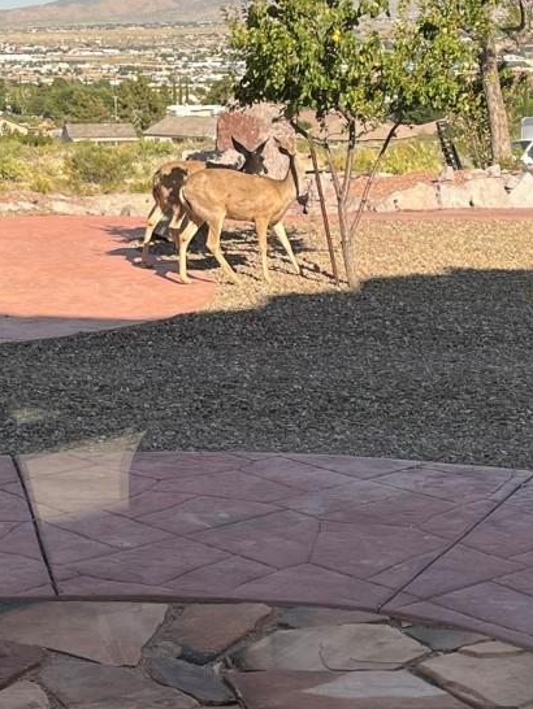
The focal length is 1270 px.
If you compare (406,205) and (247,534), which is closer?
(247,534)

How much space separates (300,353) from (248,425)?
216cm

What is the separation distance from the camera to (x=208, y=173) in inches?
447

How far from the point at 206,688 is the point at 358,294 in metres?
7.90

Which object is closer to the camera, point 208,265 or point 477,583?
point 477,583

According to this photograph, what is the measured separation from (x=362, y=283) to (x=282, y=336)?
8.90 ft

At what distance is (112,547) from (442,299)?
22.1 ft

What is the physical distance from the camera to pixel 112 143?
56.0 metres

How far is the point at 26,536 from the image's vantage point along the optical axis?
15.3ft

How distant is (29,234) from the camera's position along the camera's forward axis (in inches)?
645

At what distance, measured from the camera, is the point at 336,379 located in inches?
302

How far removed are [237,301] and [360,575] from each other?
6.68 metres

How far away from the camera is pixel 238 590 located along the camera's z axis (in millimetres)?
4154

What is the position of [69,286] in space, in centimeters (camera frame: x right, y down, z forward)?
(-187, -65, 1192)

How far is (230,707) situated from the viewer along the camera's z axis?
11.0 feet

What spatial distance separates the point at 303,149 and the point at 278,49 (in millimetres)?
25495

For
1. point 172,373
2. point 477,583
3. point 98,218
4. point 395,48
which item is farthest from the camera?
point 98,218

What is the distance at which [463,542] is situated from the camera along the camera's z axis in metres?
4.62

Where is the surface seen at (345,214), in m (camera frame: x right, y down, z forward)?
(0.75, -1.34, 12.13)

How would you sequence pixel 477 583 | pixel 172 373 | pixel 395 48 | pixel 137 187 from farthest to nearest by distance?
pixel 137 187 > pixel 395 48 > pixel 172 373 > pixel 477 583

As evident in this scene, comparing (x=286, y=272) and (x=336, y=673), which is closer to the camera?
(x=336, y=673)

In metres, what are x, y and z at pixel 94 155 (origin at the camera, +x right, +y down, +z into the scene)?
(-3.95, -4.57, 28.76)

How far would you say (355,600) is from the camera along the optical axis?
4.07 m
